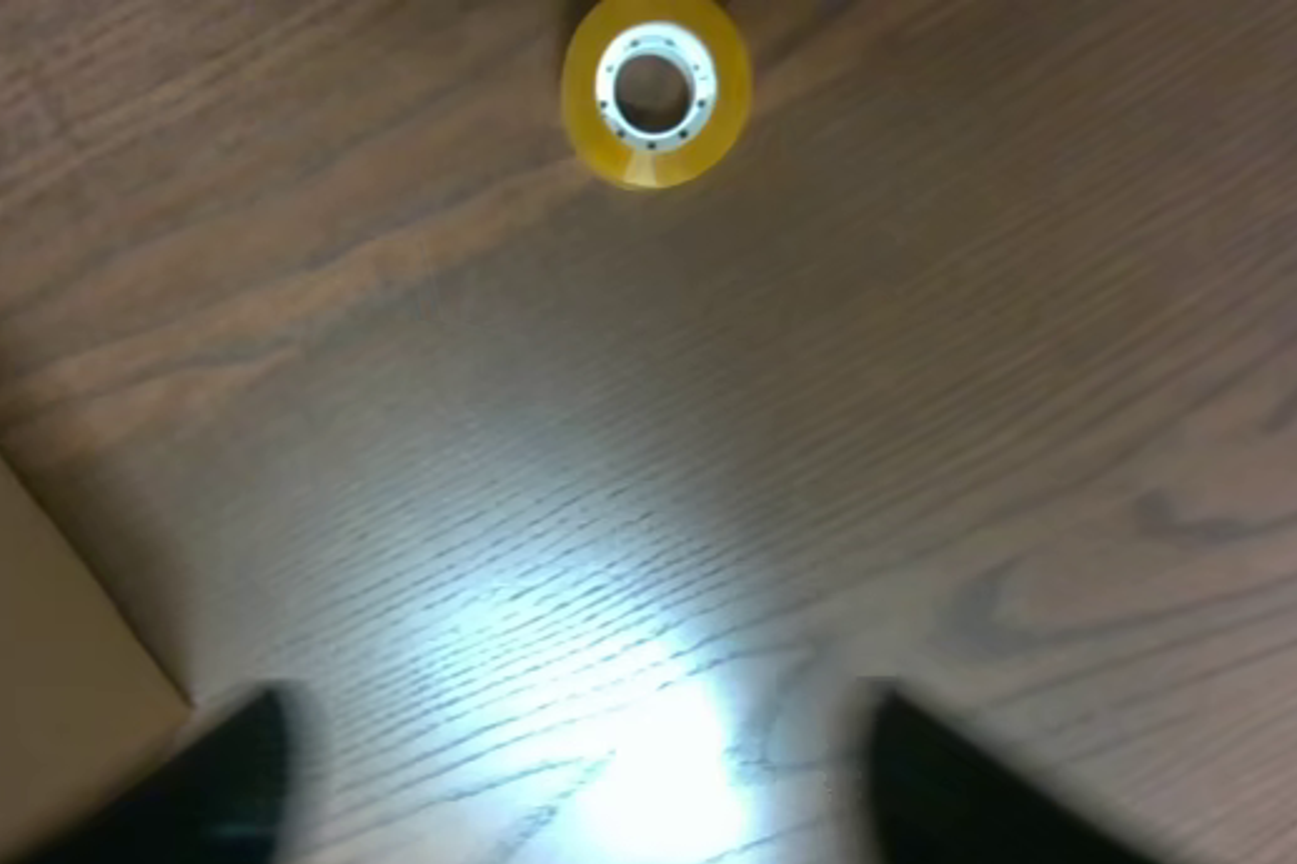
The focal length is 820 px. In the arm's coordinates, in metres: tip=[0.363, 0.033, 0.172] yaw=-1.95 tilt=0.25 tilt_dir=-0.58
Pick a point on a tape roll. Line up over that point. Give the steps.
Tape roll: pixel (652, 154)
Going straight down, the gripper lands at: (543, 449)
Gap right in the image ≈ 0.032 m
Gap up in the image ≈ 0.092 m
Image right, in the arm's axes = (cos(yaw), sin(yaw)) = (cos(-1.95), sin(-1.95)) = (-0.370, -0.929)
Image up, in the arm's axes = (-sin(yaw), cos(yaw)) = (0.929, -0.370)
Move = gap right × image right + gap up × image up = 0.032 × (-0.370, -0.929) + 0.092 × (0.929, -0.370) = (0.074, -0.064) m
New position = tip + move = (0.363, 0.033) + (0.074, -0.064) = (0.437, -0.031) m
Length of the move = √(0.074² + (-0.064)²) = 0.098 m
Lined up before moving (within 0.02 m)? 0.098 ≥ 0.02, so no
